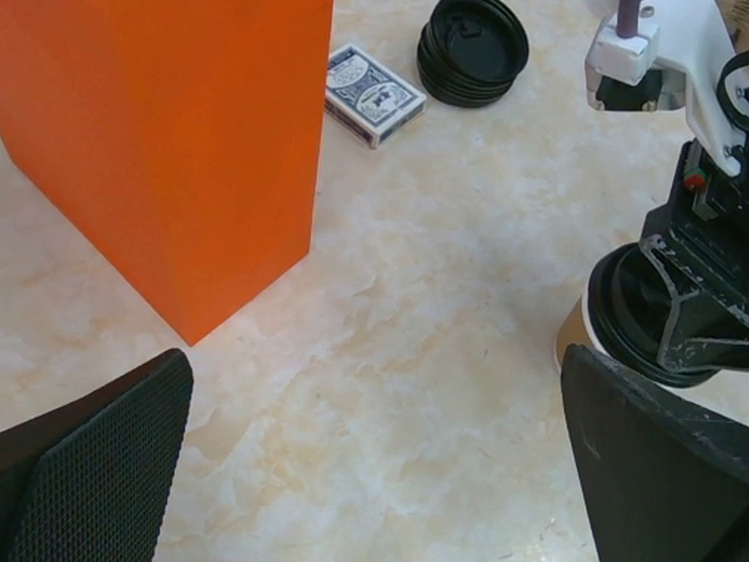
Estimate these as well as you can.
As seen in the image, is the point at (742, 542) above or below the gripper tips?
below

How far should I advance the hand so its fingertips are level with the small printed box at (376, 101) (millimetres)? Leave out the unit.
375

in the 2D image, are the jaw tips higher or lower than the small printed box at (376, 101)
lower

